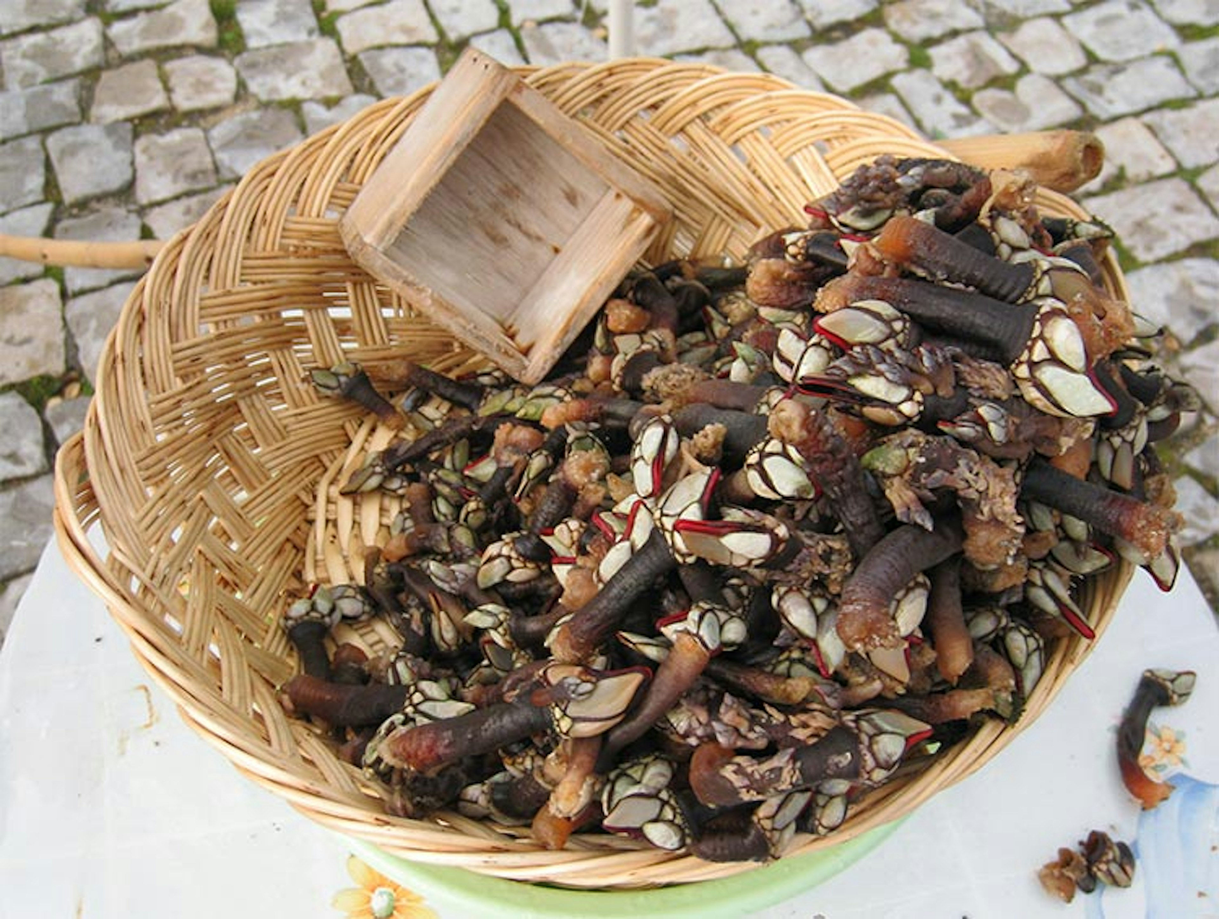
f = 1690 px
Is the wicker basket @ (283,448) small enough across to fit a 220 mm opening? Answer yes or no.
No
How far apart are the wicker basket @ (283,448) and the stone paving block @ (1129,87) in real space, point to point?
About 734 mm
Hey, how wide's the wooden box @ (501,219)?
About 128 mm
Tell me which of the stone paving block @ (1129,87) and the broken barnacle piece @ (1137,730) is more distant from the lens.
The stone paving block
Figure out the length of the percebes pile @ (755,524).
About 356 mm
Figure out whether the percebes pile @ (755,524) or the wicker basket @ (283,448) is nearer the camera.
The percebes pile
